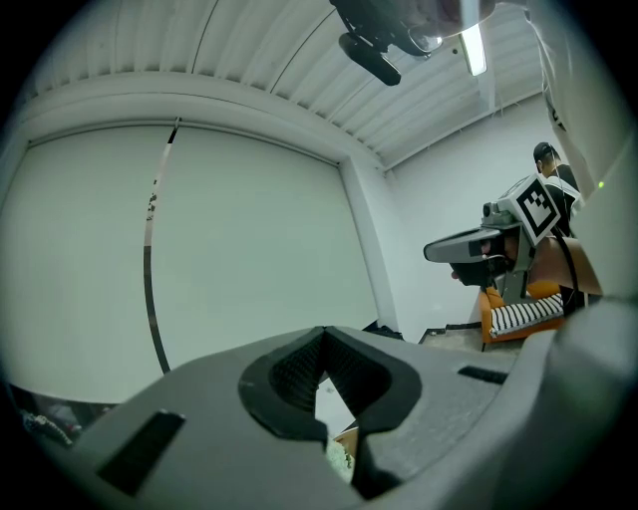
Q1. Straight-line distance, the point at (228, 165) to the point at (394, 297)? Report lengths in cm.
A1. I get 189.3 cm.

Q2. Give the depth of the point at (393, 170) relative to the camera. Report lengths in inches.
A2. 88.1 in or so.

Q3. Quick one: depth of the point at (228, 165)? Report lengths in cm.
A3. 91.6 cm from the camera.

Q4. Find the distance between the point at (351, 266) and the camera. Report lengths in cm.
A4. Somewhere near 145.0 cm.

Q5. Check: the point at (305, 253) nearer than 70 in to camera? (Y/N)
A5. Y

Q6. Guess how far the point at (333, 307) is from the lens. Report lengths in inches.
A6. Roughly 47.0 in.

